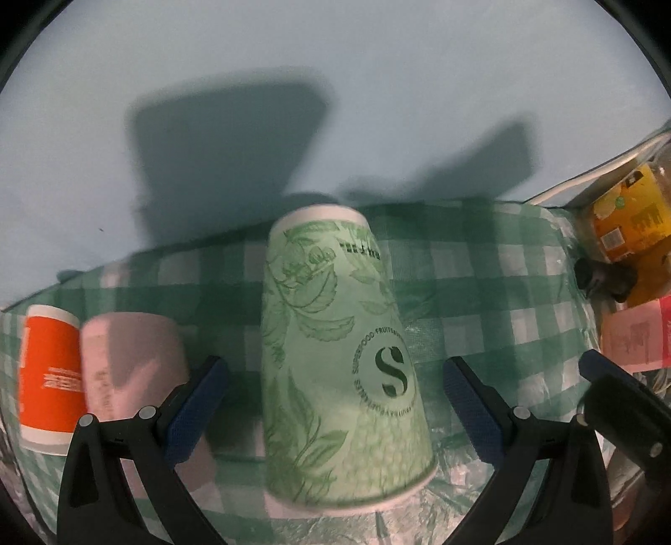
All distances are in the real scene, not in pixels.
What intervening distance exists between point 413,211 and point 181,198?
0.17 m

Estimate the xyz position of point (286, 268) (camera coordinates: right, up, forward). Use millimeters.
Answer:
(-20, 6, 108)

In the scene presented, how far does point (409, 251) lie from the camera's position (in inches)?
7.14

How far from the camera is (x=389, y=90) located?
0.09 meters

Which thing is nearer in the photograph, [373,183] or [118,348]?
[118,348]

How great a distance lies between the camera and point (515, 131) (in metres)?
0.11

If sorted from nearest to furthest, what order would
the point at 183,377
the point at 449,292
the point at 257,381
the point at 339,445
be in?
the point at 339,445 < the point at 183,377 < the point at 257,381 < the point at 449,292

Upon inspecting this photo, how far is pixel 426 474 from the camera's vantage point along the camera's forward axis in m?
0.07

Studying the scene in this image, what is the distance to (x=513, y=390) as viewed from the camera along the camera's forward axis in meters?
0.16

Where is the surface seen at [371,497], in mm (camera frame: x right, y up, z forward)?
(13, -71, 62)

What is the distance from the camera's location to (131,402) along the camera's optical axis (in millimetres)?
82

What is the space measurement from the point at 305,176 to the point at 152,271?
13.4cm

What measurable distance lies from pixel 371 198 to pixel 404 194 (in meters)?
0.03

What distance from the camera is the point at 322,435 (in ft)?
0.24

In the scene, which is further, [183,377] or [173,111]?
[183,377]

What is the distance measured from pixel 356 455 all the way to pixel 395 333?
5.0 cm

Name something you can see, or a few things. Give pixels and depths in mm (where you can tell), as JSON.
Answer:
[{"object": "orange cup", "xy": [48, 373]}, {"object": "pink cup", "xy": [129, 360], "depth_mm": 90}, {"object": "green leaf-printed paper cup", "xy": [335, 356], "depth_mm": 87}, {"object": "green checked tablecloth", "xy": [482, 284], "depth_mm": 179}]

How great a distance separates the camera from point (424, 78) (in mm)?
83
